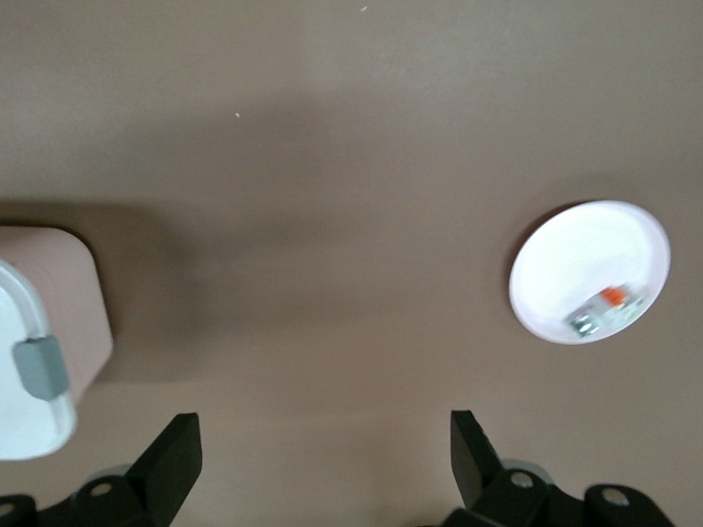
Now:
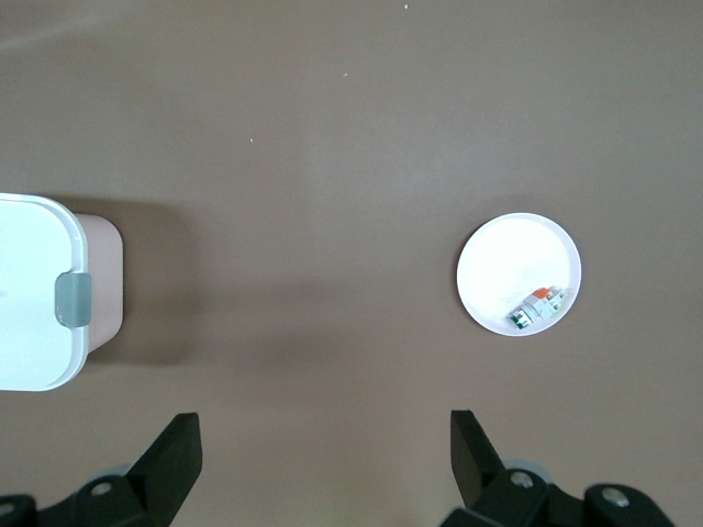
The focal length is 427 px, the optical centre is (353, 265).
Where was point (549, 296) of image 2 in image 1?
[624, 304]
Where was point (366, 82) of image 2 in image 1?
[396, 18]
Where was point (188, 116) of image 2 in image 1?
[144, 82]
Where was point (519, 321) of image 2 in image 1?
[581, 328]
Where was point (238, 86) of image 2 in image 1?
[209, 32]
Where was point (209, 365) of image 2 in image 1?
[220, 377]
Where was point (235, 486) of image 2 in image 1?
[263, 481]
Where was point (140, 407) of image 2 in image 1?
[151, 418]
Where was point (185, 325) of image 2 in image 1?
[186, 339]
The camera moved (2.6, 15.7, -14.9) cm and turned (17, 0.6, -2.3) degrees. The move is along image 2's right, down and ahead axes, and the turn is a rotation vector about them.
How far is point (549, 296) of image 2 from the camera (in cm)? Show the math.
Match in image 1: (624, 304)
Lens distortion: small
Without the rotation = (624, 304) rotated by (-17, -0.6, 2.3) degrees = (634, 451)
Shift in y = 451 - 296 = 155 px
Pixels from centre = 451 - 265 = 186 px
Depth = (focal length * move down - pixels from centre * move ahead) / shift = (427 * 15.7 - 186 * (-14.9)) / 155 = (6703.9 - (-2771.4)) / 155 = 9475.3 / 155 = 61.1 cm
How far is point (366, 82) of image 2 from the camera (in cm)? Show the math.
Match in image 1: (396, 18)
Lens distortion: small
Without the rotation = (396, 18) rotated by (-17, -0.6, 2.3) degrees = (393, 168)
Shift in y = 168 - 82 = 86 px
Pixels from centre = 168 - 265 = -97 px
Depth = (focal length * move down - pixels from centre * move ahead) / shift = (427 * 15.7 - (-97) * (-14.9)) / 86 = (6703.9 - 1445.3) / 86 = 5258.6 / 86 = 61.1 cm
